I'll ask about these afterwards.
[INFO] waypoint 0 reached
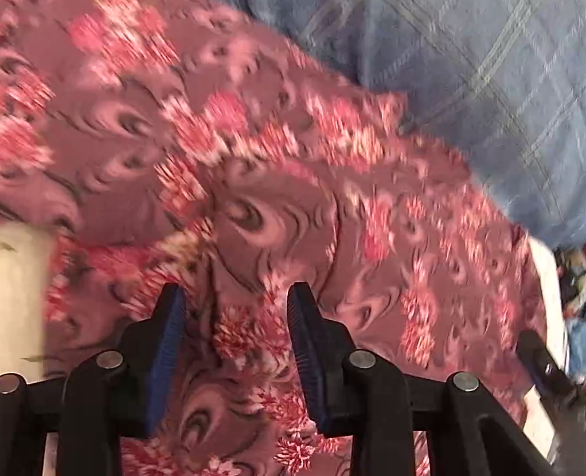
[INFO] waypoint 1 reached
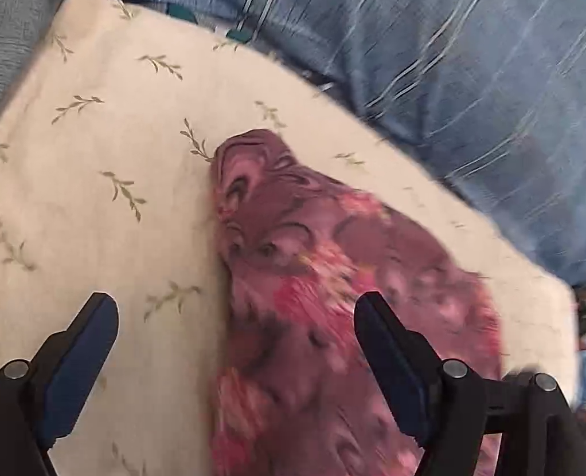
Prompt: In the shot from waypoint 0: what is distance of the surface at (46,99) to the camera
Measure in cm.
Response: 11.6cm

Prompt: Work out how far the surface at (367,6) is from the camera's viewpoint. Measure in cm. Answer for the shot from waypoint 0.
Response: 21.1cm

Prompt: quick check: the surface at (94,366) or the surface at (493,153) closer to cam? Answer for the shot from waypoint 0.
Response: the surface at (94,366)

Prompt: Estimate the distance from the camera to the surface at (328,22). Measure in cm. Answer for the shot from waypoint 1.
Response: 23.3cm

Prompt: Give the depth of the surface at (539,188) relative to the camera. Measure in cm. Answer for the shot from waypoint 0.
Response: 39.7cm

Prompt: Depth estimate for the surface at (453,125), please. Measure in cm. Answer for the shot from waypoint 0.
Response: 31.0cm

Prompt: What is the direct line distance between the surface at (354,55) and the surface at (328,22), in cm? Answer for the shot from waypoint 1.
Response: 3.5cm

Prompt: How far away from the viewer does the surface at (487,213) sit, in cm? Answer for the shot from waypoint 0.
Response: 32.9cm

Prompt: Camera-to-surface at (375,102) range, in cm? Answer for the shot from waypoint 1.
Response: 29.0cm

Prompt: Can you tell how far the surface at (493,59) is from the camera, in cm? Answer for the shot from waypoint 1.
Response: 25.0cm

